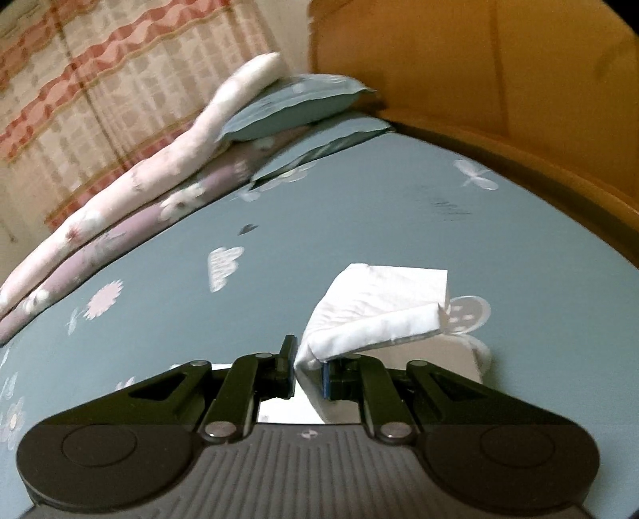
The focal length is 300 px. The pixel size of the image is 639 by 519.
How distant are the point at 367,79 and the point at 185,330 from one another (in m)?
0.854

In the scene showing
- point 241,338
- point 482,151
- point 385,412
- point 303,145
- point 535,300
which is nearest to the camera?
point 385,412

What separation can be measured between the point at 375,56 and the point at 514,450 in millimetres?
909

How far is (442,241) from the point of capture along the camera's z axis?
37.1cm

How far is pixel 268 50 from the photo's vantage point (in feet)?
5.461

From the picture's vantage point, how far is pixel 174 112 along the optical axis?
178.9cm

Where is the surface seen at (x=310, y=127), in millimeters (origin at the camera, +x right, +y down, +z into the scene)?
(2, -433, 797)

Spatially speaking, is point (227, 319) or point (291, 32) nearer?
point (227, 319)

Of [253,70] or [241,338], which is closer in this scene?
[241,338]

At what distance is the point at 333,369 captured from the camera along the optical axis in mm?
97

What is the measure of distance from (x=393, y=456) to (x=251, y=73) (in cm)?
84.1

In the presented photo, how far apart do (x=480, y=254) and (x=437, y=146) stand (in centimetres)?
37.2

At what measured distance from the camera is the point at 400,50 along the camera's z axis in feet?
1.790

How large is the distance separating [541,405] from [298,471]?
9.77 inches

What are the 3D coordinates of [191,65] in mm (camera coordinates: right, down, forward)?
(-850, -1512, 1624)

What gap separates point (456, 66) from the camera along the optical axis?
1.350ft

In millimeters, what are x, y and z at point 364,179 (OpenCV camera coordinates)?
(111, -197, 580)

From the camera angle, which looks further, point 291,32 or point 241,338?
point 291,32

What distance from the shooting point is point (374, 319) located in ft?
0.319

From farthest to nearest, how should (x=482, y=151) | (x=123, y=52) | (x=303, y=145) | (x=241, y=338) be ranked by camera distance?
(x=123, y=52) → (x=303, y=145) → (x=482, y=151) → (x=241, y=338)

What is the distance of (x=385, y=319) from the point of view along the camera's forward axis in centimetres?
9.6

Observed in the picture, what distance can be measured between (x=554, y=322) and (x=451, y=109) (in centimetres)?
47.8

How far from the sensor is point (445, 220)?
0.399 m
